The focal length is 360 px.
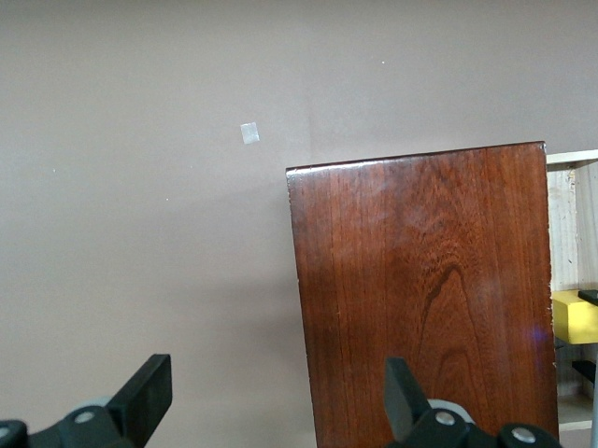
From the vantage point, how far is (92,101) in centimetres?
55.4

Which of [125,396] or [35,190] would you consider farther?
[35,190]

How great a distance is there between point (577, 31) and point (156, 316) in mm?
785

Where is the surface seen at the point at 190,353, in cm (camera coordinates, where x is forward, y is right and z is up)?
(58.9, -18.3, -20.5)

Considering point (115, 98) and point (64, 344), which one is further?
point (64, 344)

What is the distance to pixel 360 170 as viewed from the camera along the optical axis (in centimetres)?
35.5

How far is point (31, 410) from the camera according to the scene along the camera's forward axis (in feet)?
1.968

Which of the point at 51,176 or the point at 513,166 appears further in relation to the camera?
the point at 51,176

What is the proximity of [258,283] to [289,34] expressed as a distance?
38.6cm

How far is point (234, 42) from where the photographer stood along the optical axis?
1.786ft

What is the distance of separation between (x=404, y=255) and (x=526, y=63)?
16.09 inches

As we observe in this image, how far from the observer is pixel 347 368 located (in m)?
0.373

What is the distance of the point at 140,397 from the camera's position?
12.3 centimetres

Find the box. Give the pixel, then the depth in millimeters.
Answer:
(420, 299), 367 millimeters

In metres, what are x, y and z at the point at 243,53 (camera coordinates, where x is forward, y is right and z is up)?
(0.546, -0.089, 0.265)

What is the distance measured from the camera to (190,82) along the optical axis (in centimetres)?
55.0

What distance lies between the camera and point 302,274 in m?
0.365

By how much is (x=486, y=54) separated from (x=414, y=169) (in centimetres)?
32.7
